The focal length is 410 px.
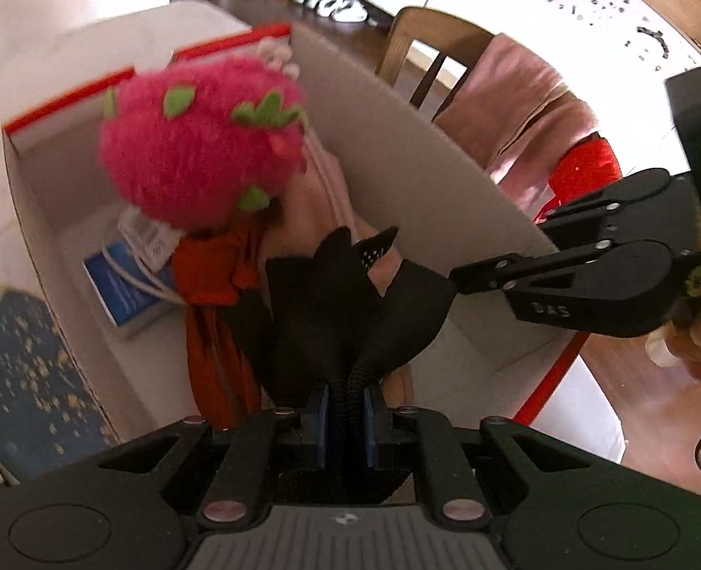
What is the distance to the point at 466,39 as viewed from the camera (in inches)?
21.71

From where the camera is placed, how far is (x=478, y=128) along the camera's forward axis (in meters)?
0.599

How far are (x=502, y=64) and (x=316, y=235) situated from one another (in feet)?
1.667

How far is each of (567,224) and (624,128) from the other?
63.97 inches

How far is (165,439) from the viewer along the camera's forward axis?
8.2cm

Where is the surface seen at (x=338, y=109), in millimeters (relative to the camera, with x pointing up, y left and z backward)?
(120, 8, -260)

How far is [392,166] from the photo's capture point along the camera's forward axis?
0.255 meters

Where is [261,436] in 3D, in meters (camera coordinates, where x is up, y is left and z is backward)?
(-0.034, 0.020, -0.085)

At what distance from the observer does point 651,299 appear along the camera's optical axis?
0.387 feet

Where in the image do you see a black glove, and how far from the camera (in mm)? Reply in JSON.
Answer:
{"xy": [344, 302], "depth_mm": 174}

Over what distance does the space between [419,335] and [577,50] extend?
172.0 centimetres

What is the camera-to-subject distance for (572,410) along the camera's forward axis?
0.940 feet

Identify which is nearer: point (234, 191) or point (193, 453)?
point (193, 453)

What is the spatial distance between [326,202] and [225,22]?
1.215 ft

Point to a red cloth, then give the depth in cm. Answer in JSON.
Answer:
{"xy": [219, 280], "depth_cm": 19.5}

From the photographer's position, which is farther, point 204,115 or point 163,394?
point 163,394

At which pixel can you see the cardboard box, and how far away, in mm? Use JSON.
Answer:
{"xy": [420, 150], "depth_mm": 233}

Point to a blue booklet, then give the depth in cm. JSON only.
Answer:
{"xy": [121, 285], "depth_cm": 20.6}

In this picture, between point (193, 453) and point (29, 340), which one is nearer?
point (193, 453)

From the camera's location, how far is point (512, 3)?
1320mm

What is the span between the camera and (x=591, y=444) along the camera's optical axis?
0.277 metres
